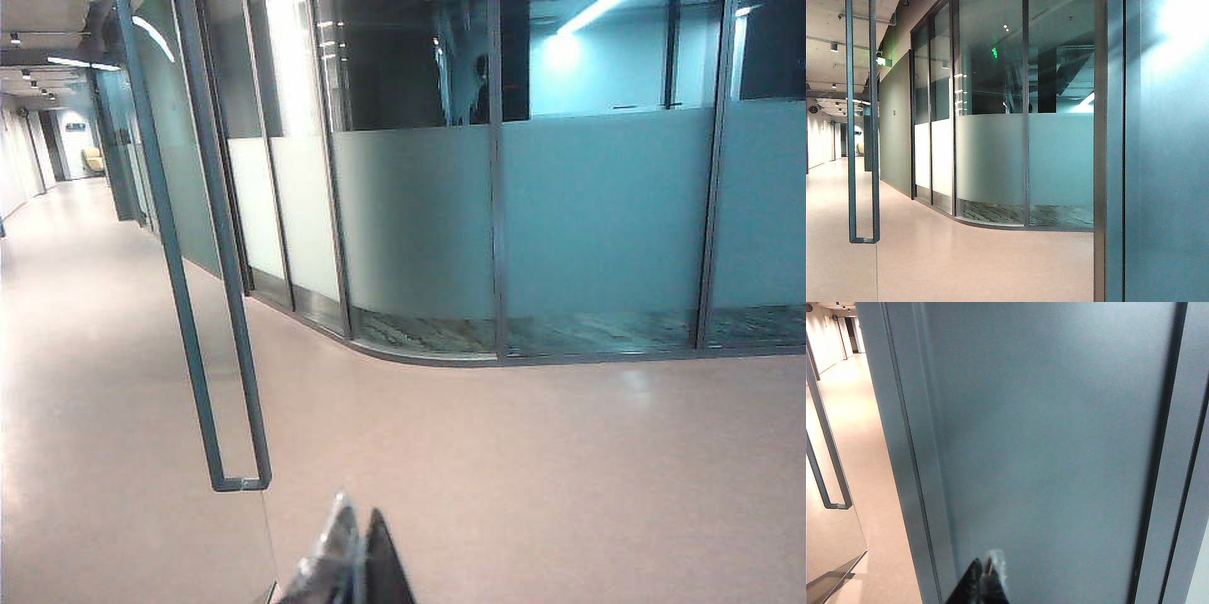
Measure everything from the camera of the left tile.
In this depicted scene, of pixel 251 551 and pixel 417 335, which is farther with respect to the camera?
pixel 417 335

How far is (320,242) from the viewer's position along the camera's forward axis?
321.6cm

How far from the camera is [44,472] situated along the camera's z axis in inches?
86.46

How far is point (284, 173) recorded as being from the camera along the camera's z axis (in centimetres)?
331.4

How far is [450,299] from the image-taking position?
9.312 feet

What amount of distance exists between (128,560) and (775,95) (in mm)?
2928

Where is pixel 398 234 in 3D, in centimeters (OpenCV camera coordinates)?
(-7.5, -34.0, 280.8)

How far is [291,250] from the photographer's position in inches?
138.43

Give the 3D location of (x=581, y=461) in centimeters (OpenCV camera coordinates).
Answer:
(58.2, 54.9, 199.3)

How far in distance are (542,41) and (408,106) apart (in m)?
0.640

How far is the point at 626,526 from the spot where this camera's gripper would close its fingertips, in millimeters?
1790

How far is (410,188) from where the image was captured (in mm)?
2710

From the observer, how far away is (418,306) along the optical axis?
2.894m

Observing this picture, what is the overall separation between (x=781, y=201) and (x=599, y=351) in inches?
40.33

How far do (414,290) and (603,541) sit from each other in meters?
1.557

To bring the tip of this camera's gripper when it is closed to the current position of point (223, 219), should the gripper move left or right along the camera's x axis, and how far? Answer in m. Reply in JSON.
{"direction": "left", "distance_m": 0.422}

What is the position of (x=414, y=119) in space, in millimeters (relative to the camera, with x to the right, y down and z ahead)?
(0, -855, 2663)

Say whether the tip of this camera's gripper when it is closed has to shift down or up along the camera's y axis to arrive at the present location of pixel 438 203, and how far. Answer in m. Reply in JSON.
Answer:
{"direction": "up", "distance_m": 0.512}

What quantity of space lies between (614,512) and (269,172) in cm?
267.0

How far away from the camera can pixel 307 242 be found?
3.334 meters

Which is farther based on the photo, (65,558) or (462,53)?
(462,53)

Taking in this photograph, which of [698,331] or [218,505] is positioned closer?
[218,505]

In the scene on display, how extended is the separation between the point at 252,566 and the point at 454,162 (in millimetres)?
1825

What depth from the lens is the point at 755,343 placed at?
2.757 metres

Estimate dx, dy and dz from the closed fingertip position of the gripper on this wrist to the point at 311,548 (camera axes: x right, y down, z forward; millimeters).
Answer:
(-291, 681, 1592)
